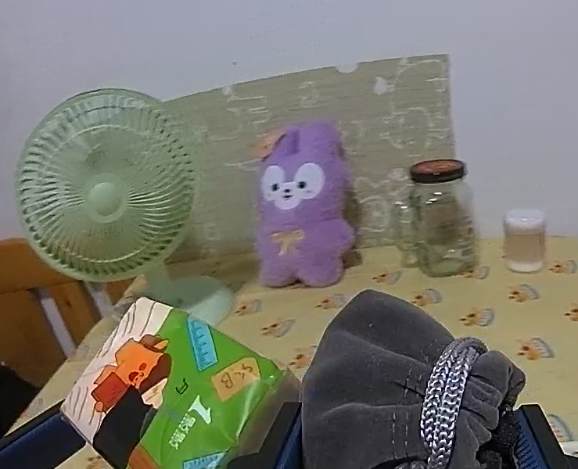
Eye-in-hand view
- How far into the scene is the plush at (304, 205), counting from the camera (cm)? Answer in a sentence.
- Looking through the camera, the plush at (304, 205) is about 63.0 centimeters away.
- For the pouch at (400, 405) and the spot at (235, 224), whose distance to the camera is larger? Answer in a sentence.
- Of the two, the pouch at (400, 405) and the spot at (235, 224), the farther is the spot at (235, 224).
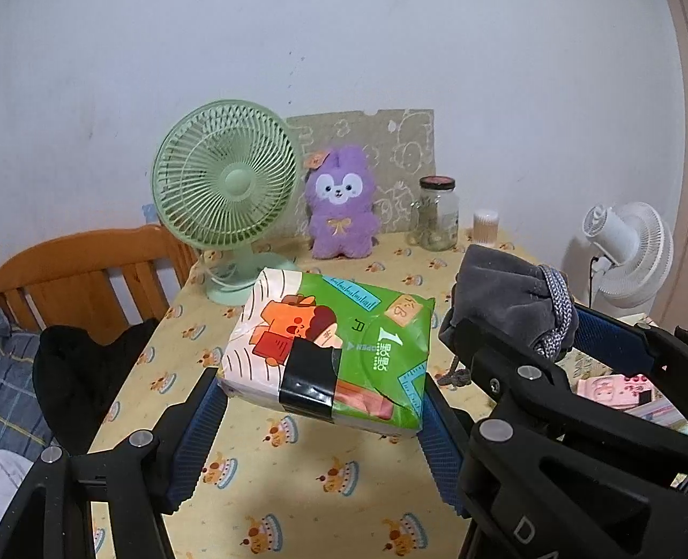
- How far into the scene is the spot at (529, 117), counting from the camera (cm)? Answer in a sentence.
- Looking through the camera, the spot at (529, 117) is about 63.3 centimeters away.
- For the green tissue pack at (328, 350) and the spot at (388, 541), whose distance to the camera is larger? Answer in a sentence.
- Of the two, the green tissue pack at (328, 350) and the spot at (388, 541), the farther is the spot at (388, 541).
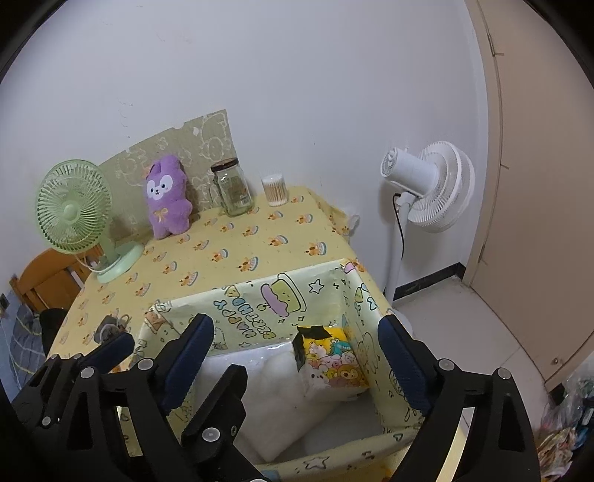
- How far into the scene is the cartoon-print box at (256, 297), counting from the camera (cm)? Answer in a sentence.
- Looking through the camera, the cartoon-print box at (256, 297) is about 19.4 centimeters away.
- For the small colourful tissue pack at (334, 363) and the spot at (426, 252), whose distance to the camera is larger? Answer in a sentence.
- Of the two, the small colourful tissue pack at (334, 363) and the spot at (426, 252), the farther is the spot at (426, 252).
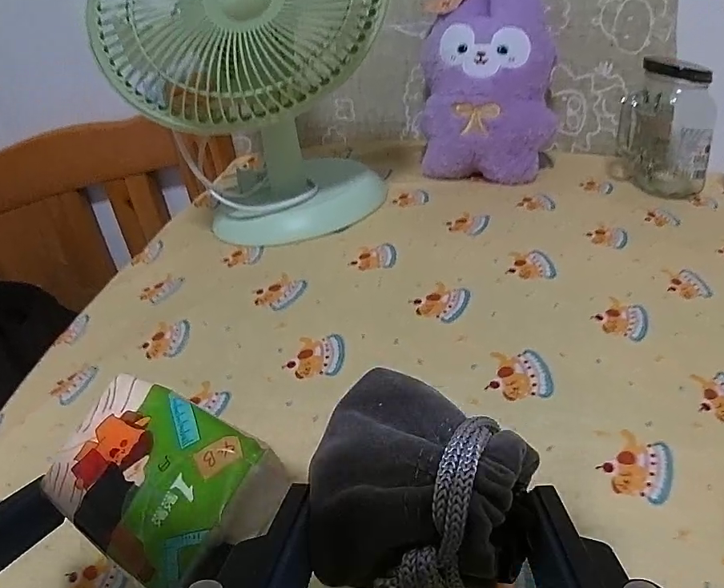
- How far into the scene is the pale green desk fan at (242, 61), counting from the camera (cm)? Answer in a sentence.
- Looking through the camera, the pale green desk fan at (242, 61) is about 30.5 centimeters away.
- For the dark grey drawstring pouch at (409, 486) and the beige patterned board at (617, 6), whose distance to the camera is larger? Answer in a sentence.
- Of the two, the dark grey drawstring pouch at (409, 486) and the beige patterned board at (617, 6), the farther is the beige patterned board.
